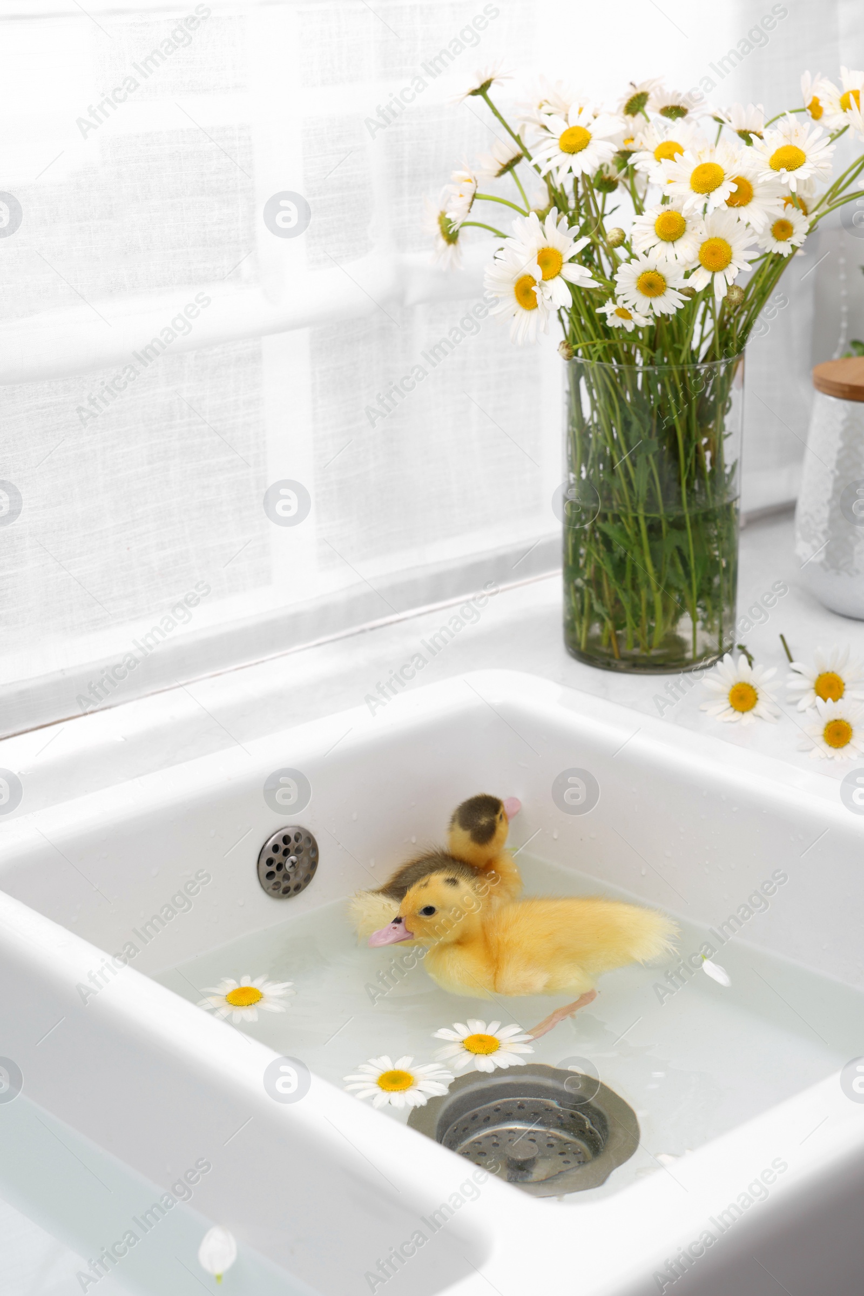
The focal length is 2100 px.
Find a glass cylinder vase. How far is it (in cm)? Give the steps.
Location: (650, 514)
Opposite edges: (645, 671), (655, 366)
Size in pixels = √((655 - 645)² + (671 - 366)²) = 305 px
Real size ≈ 18.3 cm
Distance = focal length · real size / size in pixels = 2100 · 18.3 / 305 = 126.0 cm
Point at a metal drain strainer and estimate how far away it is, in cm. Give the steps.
Location: (533, 1128)
Opposite edges: (413, 1109), (636, 1146)
Size in pixels = √((636 - 413)² + (1146 - 1109)²) = 226 px
Real size ≈ 11.3 cm
Distance = focal length · real size / size in pixels = 2100 · 11.3 / 226 = 105.0 cm
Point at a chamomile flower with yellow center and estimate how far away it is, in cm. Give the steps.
Location: (399, 1082)
Opposite edges: (345, 1079), (452, 1082)
Size in pixels = √((452 - 345)² + (1082 - 1079)²) = 107 px
Real size ≈ 5.5 cm
Distance = focal length · real size / size in pixels = 2100 · 5.5 / 107 = 107.9 cm
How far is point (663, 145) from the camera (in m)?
1.159
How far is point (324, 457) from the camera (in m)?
1.343
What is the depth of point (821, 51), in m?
1.528
